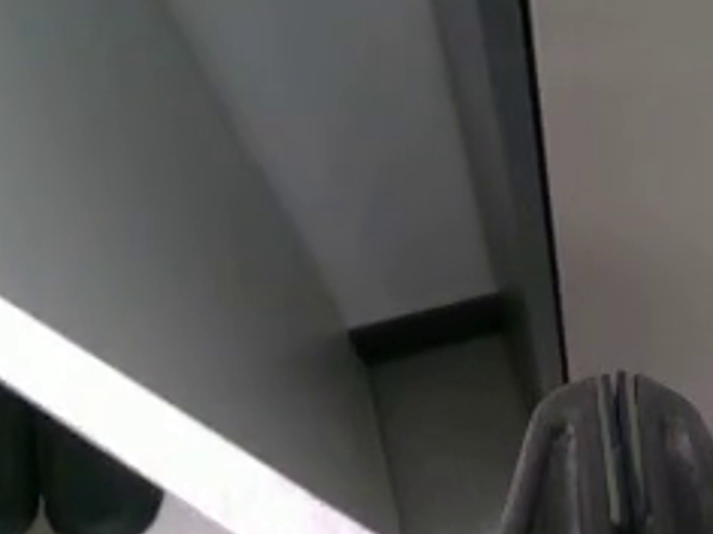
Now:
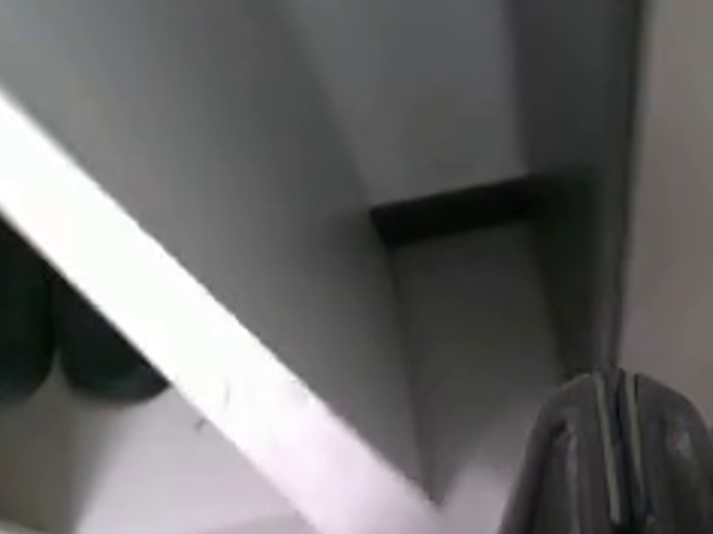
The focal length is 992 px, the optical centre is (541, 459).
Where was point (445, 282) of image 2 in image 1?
[425, 395]
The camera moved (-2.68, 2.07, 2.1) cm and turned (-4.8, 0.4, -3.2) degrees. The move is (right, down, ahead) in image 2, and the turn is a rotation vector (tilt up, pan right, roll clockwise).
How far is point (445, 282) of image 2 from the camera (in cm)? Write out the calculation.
Same point in image 1: (425, 395)
Lens distortion: small
With the camera's turn undone = (425, 395) rotated by (4.8, -0.4, 3.2) degrees = (423, 304)
Disparity in x = 423 - 445 = -22 px
Pixels from centre = 423 - 541 = -118 px
Depth = (focal length · move right - pixels from centre · move ahead) / disparity = (992 · (-2.68) - (-118) · 2.1) / (-22) = (-2658.56 - (-247.8)) / (-22) = -2410.76 / (-22) = 109.6 cm
